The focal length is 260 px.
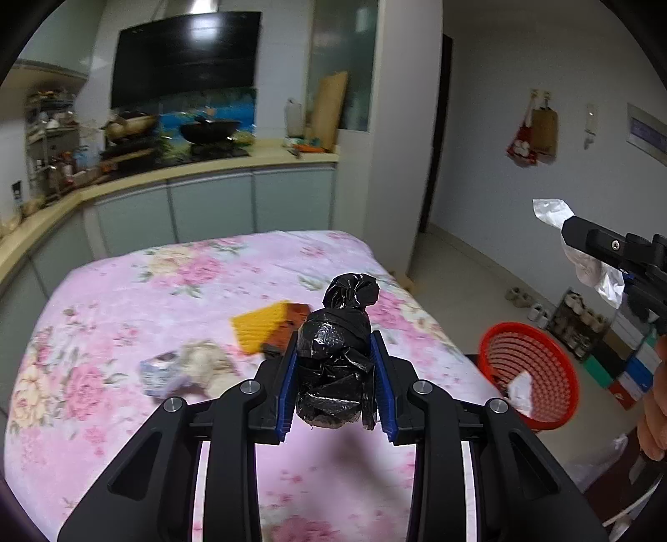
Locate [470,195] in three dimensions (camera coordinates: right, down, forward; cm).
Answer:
(119.7, -71.5, 194.2)

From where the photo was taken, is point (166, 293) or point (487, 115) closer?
point (166, 293)

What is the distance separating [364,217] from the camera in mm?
1018

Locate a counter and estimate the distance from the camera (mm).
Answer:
(175,171), 817 mm

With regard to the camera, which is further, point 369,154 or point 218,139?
point 218,139

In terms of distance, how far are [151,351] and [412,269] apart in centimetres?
175.9

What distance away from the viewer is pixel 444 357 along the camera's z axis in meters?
0.275

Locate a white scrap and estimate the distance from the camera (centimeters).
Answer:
(521, 394), 33.5 centimeters

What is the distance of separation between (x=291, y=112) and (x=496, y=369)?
1.565m

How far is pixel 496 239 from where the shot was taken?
5.950 ft

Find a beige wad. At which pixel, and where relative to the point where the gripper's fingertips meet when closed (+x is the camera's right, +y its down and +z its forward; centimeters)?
(206, 361), offset (-10.9, 3.8, 6.4)

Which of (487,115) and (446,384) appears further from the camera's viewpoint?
(487,115)

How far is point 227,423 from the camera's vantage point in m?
0.056

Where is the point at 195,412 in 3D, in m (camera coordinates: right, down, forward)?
(-0.044, 0.043, 0.065)

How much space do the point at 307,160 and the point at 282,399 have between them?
1115 millimetres

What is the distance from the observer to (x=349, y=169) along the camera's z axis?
1030 mm

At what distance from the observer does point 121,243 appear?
2.716 feet

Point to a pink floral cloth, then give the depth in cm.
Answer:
(125, 300), 30.1 cm

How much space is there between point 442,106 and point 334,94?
1447 millimetres

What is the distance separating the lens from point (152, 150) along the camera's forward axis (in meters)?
0.819

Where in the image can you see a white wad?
(555, 213)

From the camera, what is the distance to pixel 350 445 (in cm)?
19.2

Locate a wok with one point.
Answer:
(211,130)
